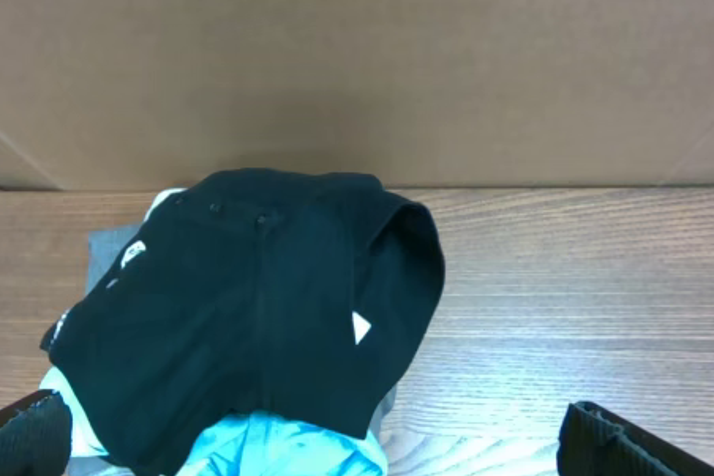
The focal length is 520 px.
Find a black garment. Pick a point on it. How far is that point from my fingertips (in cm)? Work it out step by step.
Where the fingertips would meet: at (311, 421), depth: about 9.5 cm
Black garment: at (206, 334), depth: about 29.8 cm
Ahead = object depth - fingertip depth = 29.8 - 9.5 = 20.3 cm
Right of the fingertips: about -6.3 cm
Down from the fingertips: about 2.1 cm
Distance = sqrt(ahead^2 + right^2 + down^2) = sqrt(20.3^2 + (-6.3)^2 + 2.1^2) = 21.4 cm
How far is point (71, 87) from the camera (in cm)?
43.3
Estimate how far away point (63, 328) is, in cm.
31.3
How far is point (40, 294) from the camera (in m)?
0.56
